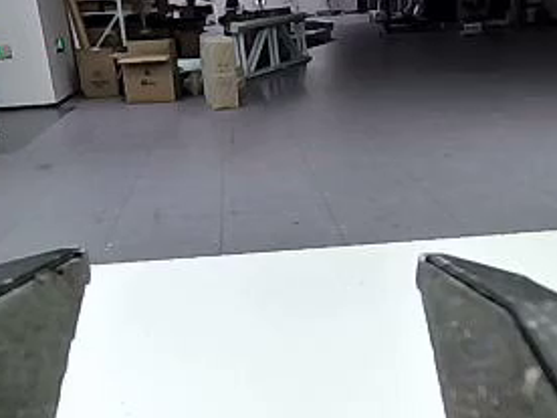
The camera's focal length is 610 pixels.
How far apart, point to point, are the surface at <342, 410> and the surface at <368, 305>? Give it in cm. 11.0
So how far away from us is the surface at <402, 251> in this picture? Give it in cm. 48.8
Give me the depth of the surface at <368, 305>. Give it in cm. 41.1
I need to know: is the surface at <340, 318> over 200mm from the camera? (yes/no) Yes
